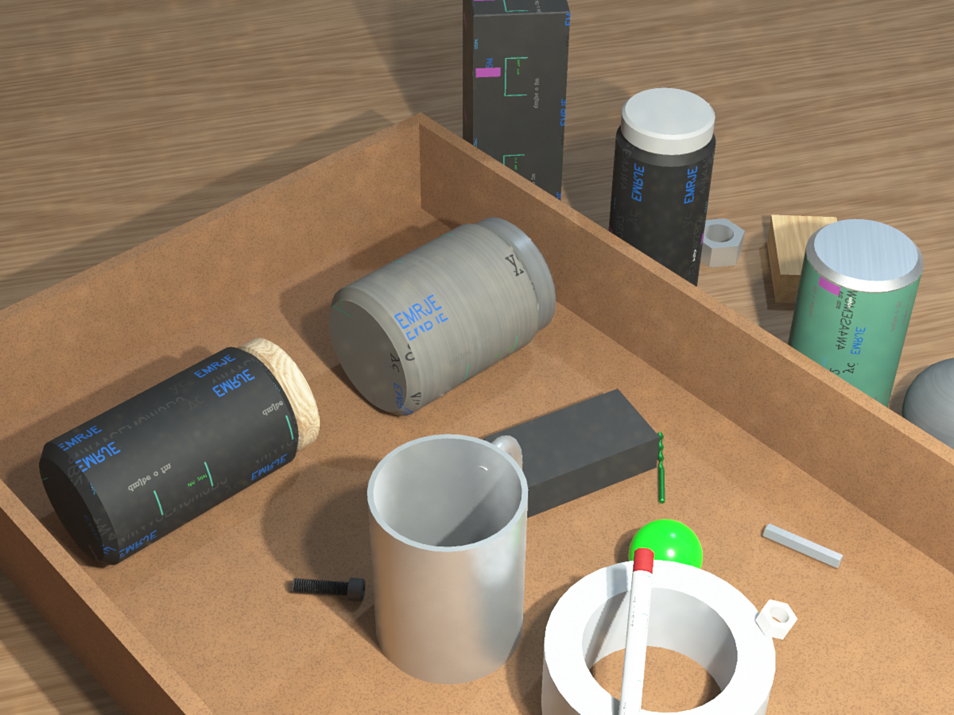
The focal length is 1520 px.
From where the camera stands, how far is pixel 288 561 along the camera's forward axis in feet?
2.773

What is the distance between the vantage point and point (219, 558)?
846mm

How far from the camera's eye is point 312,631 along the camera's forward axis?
0.809 meters

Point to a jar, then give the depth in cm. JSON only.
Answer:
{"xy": [441, 314], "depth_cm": 88.8}

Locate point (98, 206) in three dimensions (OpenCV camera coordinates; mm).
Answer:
(-273, -109, 1097)

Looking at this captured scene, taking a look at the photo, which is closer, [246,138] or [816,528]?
[816,528]

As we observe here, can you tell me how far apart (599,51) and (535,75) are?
28.1 cm

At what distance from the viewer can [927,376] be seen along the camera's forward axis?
0.881 metres

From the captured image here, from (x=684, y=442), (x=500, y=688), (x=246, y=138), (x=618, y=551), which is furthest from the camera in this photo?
(x=246, y=138)

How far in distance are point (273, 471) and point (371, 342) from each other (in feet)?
0.313

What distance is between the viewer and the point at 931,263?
1.053 meters

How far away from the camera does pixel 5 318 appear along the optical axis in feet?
2.913

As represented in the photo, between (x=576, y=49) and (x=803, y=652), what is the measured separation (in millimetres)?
627

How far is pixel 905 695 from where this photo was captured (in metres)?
0.780

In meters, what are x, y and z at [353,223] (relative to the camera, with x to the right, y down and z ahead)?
(-0.085, -0.093, 1.052)

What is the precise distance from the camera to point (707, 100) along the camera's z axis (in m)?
1.207

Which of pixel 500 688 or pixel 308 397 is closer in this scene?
pixel 500 688

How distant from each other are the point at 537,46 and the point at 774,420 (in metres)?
0.288
